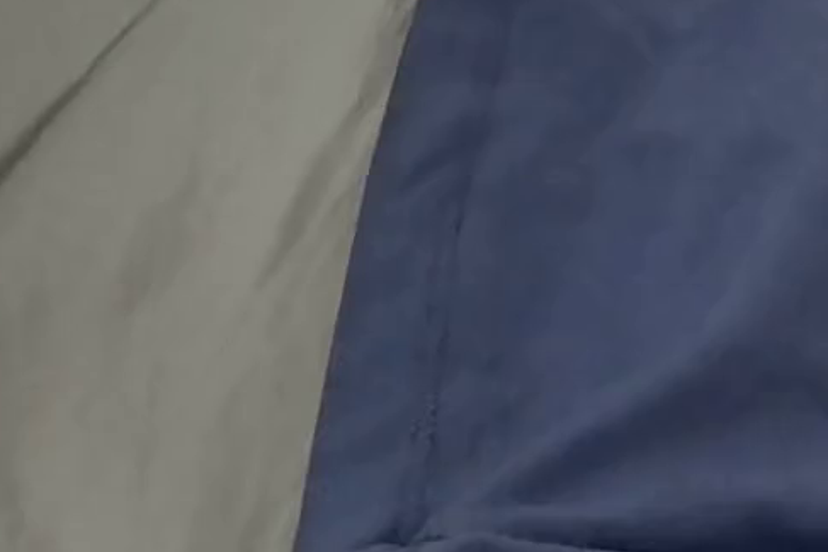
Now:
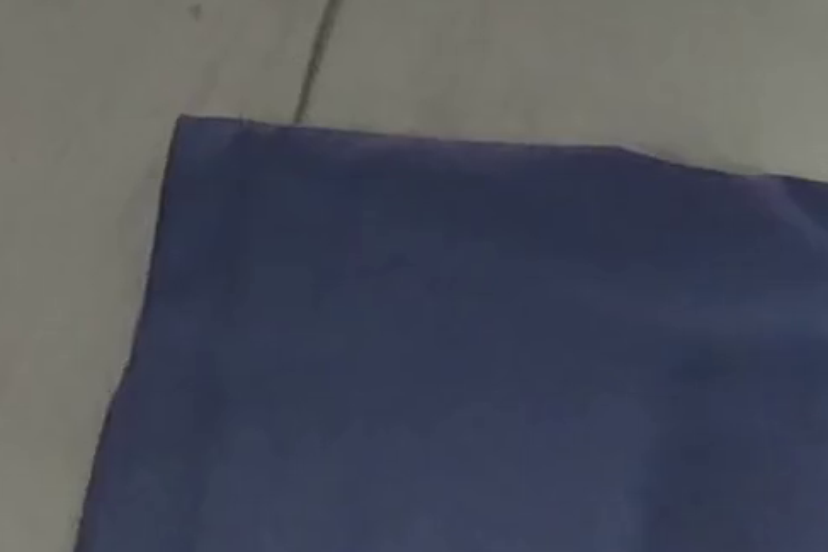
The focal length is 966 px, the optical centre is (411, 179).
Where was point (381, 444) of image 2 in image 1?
out of view
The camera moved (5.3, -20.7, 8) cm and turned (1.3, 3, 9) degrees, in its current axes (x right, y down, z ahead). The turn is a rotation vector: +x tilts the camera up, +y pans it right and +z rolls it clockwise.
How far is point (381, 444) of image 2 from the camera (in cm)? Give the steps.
In image 1: out of view, so can't triangulate
Depth by eye ≈ 19.9 cm
